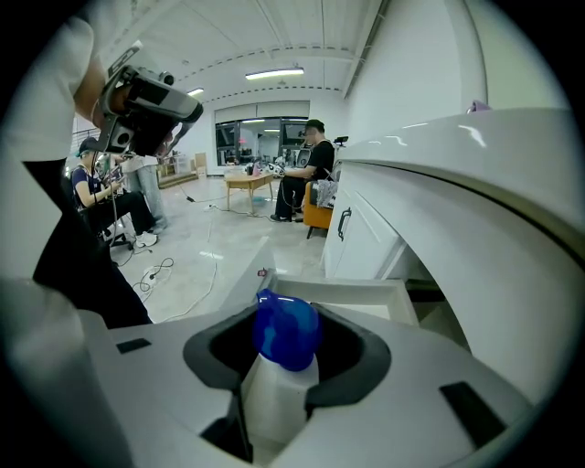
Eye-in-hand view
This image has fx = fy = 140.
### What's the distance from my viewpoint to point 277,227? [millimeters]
I'd say 1604 mm.

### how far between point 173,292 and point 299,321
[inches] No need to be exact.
That's roughly 42 in.

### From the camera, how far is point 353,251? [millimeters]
It's about 377 mm away.

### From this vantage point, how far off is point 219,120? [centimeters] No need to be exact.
Its depth is about 365 cm.

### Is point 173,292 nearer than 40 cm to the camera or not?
No

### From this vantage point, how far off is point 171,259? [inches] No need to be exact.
I'd estimate 40 in.

